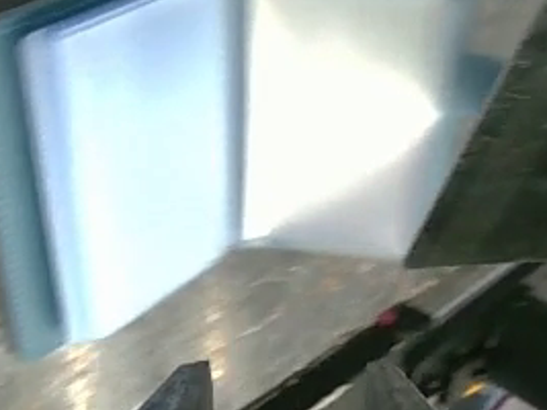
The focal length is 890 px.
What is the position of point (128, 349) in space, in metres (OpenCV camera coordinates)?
(-0.049, 0.049, 0.297)

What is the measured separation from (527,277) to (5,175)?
15.91 inches

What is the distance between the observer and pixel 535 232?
208mm

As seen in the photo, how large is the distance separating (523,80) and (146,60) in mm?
101

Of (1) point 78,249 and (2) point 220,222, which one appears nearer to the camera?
(1) point 78,249

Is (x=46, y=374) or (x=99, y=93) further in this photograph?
(x=46, y=374)

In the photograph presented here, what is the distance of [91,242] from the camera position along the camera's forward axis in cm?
24.0

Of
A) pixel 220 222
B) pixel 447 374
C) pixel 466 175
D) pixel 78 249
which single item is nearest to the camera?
pixel 466 175

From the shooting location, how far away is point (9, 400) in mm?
264

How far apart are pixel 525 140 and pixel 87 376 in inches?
6.63

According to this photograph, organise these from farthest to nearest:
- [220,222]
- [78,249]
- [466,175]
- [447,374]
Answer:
1. [447,374]
2. [220,222]
3. [78,249]
4. [466,175]

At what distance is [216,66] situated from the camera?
25.4cm

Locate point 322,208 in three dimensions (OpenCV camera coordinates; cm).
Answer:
(1.6, 0.1, 28.9)

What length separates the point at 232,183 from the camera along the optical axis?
0.28 m

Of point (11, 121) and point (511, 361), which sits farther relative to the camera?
point (511, 361)

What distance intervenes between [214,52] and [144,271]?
6.7 centimetres

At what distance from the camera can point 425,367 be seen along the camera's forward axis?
0.49 m

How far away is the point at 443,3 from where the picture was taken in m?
0.24

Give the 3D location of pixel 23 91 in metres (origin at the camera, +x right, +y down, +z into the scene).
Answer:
(-0.058, -0.026, 0.212)

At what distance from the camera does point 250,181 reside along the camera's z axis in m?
0.29

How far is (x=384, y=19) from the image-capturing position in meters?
0.25

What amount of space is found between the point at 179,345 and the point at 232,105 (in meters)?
0.10

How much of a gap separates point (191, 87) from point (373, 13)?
0.05 m
